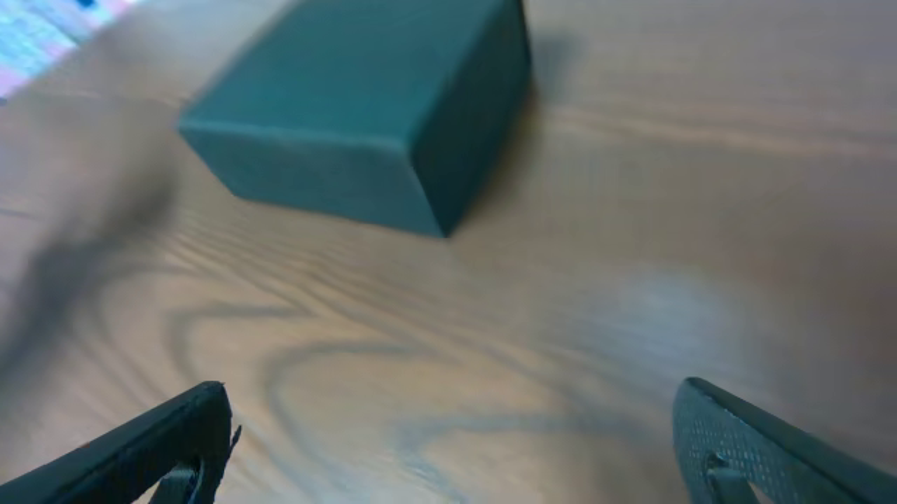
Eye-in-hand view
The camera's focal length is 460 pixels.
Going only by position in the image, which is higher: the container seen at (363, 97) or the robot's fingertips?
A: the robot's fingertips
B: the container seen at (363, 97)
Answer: B
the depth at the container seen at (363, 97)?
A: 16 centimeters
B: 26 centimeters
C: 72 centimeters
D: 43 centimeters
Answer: B
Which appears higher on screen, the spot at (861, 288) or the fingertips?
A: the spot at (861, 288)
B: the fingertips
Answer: A
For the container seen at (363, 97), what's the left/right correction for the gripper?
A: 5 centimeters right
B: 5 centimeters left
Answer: B
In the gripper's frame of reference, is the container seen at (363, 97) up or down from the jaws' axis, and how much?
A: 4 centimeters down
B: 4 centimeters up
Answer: B
